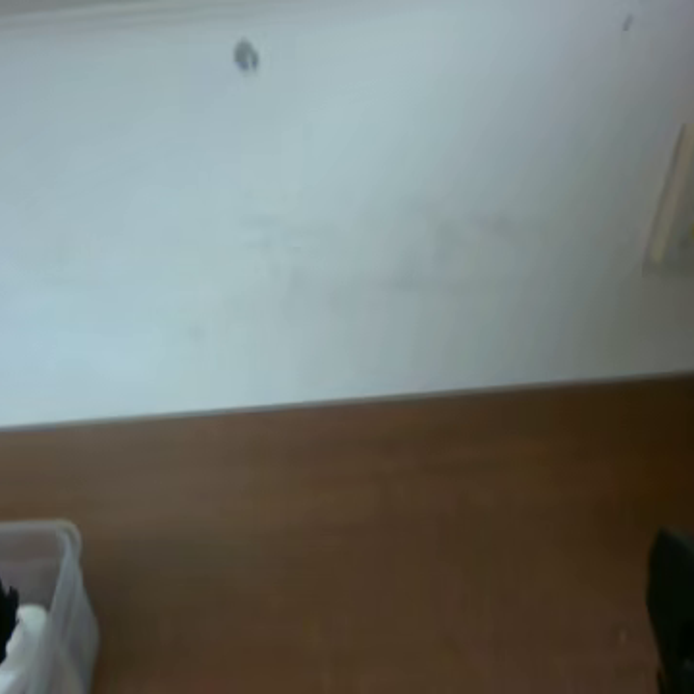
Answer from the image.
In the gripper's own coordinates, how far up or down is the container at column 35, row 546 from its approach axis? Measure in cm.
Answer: The up/down move of the end effector in its own frame that lines it up with the container at column 35, row 546 is 22.5 centimeters down.
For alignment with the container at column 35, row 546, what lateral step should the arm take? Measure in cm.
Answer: The left/right gap between the gripper fingers and the container at column 35, row 546 measures 17.7 centimeters left.
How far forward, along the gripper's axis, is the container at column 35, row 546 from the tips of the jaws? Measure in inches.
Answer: For the fingertips to be even with the container at column 35, row 546, the arm must advance 9.8 inches.
